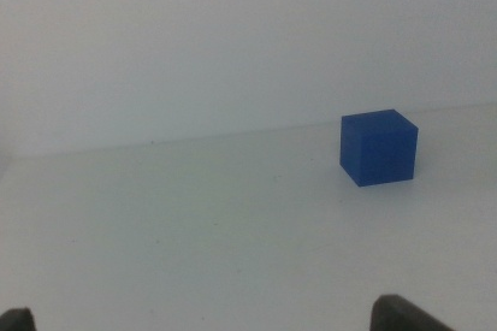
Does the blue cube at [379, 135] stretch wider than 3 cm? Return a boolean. True
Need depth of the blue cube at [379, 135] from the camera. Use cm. 48.1
